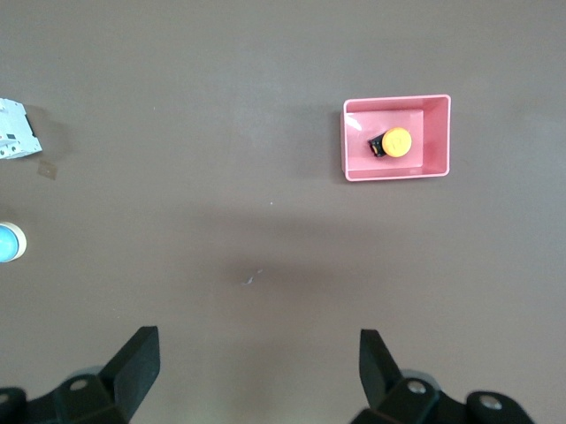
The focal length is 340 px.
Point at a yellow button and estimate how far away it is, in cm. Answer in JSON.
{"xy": [398, 141], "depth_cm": 44.8}
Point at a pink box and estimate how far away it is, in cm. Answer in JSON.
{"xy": [423, 115], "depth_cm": 52.4}
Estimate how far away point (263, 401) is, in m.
0.609
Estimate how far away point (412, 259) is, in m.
0.566
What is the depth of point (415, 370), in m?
0.602
